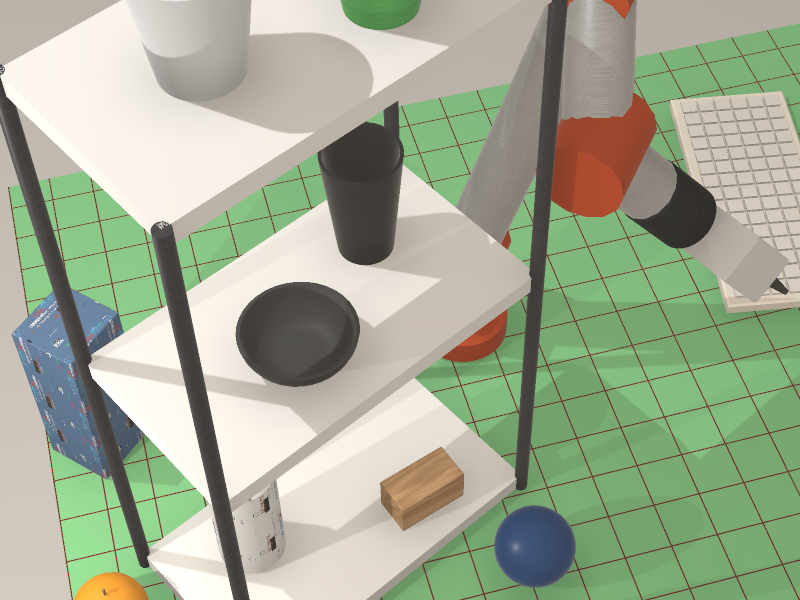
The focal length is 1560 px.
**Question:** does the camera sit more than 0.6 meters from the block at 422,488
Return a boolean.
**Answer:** True

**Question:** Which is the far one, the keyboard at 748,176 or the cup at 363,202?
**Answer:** The keyboard, it's more distant.

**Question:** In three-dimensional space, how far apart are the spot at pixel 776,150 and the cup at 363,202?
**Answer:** 0.71 meters or so.

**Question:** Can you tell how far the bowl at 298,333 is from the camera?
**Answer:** It's 1.20 meters away.

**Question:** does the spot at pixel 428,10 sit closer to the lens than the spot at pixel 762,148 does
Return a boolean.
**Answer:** True

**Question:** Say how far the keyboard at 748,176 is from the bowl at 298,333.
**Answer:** About 0.70 meters, straight-line.

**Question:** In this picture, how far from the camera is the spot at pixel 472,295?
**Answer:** Close to 1.23 meters.

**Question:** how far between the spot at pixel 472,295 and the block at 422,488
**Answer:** roughly 0.27 meters

